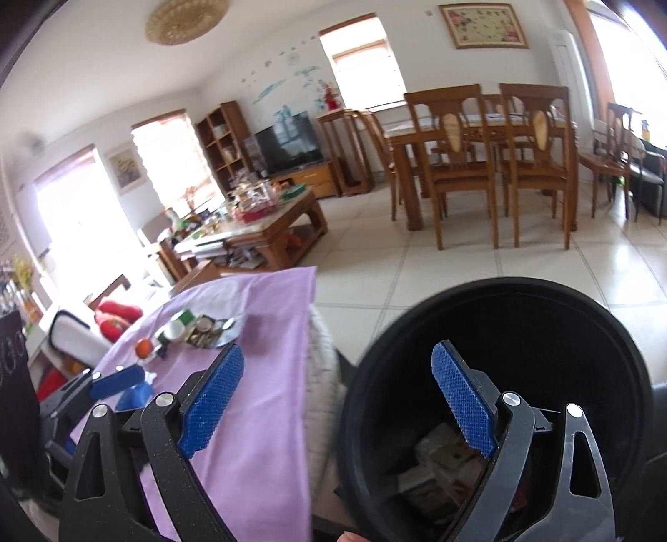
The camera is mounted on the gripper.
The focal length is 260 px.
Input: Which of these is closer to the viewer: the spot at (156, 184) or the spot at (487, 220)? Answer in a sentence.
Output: That's the spot at (487, 220).
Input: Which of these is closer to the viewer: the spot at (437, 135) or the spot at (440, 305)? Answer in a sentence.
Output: That's the spot at (440, 305).
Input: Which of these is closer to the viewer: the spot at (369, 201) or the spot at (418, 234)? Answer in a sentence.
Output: That's the spot at (418, 234).
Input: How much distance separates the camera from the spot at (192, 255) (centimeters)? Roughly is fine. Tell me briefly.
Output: Roughly 231 centimeters from the viewpoint.
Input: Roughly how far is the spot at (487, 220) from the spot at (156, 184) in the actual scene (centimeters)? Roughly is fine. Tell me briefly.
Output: 424 centimeters or so.
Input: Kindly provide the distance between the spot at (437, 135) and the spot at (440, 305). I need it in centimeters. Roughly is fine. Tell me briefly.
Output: About 137 centimeters.
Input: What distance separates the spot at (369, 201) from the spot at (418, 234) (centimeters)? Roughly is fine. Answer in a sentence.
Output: That's roughly 103 centimeters.
